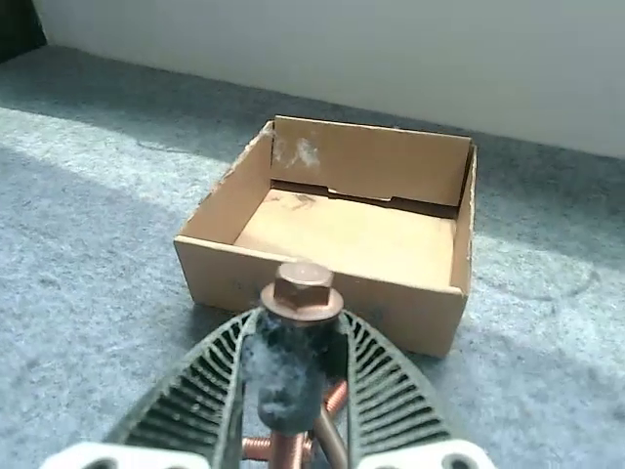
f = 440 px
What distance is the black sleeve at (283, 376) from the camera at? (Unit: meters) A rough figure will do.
0.11 meters
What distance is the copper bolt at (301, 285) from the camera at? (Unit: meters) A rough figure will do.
0.10 meters
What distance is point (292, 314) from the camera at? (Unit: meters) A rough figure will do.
0.10 meters
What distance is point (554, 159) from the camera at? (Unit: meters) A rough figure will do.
0.39 meters
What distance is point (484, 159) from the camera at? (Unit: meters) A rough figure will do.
0.39 meters
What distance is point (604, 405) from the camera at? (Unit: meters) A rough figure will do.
0.22 meters
